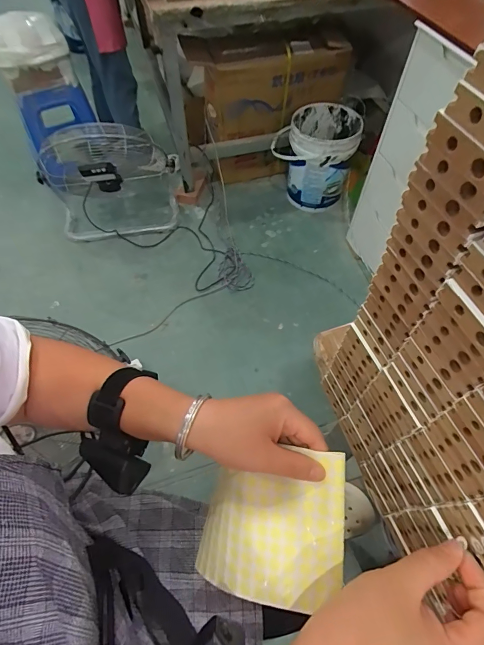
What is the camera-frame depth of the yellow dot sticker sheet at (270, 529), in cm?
31.2
